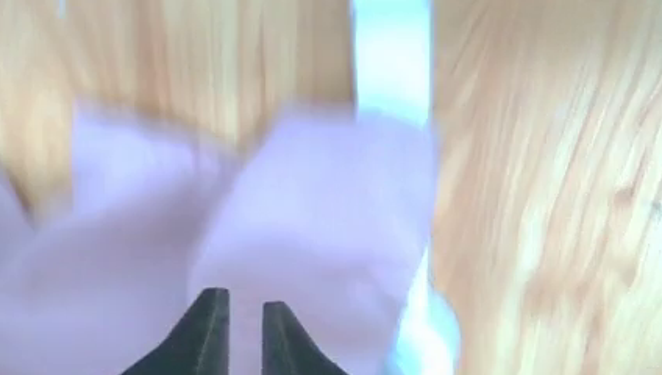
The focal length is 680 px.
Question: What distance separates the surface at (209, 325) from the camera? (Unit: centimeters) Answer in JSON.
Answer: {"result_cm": 11.8}

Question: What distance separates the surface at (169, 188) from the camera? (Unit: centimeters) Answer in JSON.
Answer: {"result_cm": 33.9}

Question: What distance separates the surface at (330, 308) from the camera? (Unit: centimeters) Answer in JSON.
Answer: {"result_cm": 26.3}

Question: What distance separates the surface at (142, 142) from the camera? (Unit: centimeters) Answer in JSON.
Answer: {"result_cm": 33.9}

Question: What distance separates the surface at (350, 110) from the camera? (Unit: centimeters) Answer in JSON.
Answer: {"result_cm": 30.8}

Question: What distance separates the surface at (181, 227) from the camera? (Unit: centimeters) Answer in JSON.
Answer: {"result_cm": 34.8}

